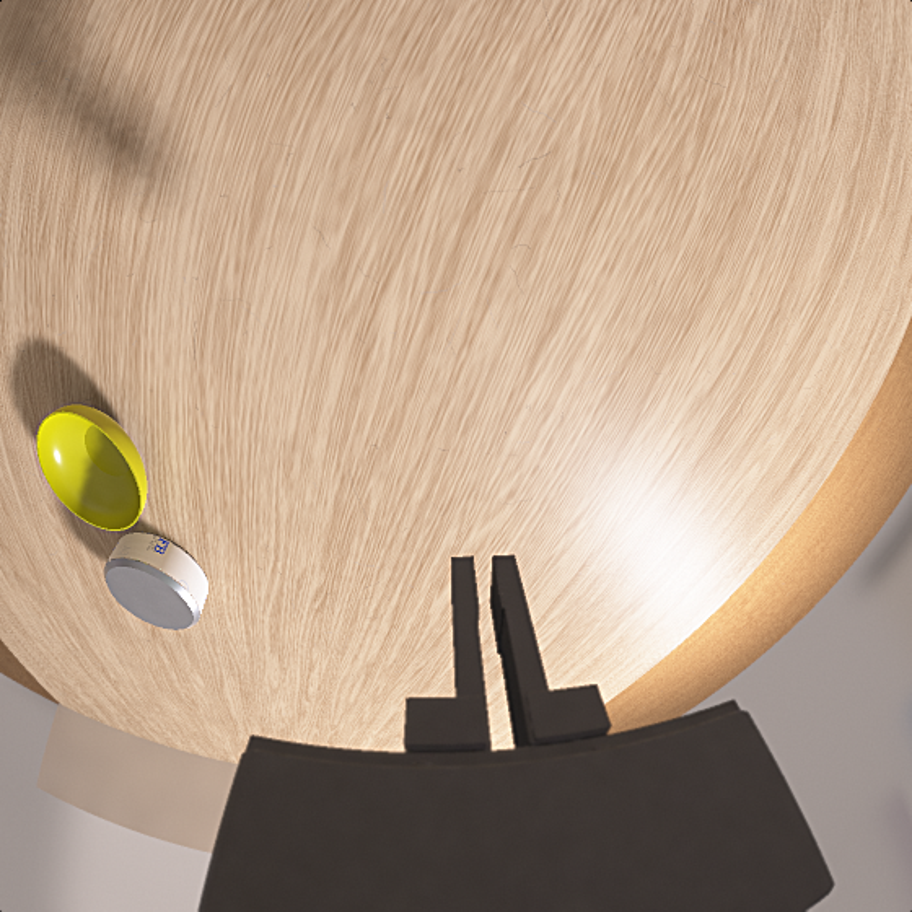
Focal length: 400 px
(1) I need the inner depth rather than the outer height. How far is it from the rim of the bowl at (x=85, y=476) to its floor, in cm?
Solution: 3
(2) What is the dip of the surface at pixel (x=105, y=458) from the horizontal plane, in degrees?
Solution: 0
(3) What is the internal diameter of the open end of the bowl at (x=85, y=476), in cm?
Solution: 9
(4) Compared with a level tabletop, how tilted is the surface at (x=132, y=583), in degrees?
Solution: 0
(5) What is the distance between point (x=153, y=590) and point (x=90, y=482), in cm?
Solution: 9
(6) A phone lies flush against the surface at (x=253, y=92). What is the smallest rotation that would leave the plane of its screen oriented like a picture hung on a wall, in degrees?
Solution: 90
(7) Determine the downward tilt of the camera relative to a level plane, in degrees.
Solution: 55
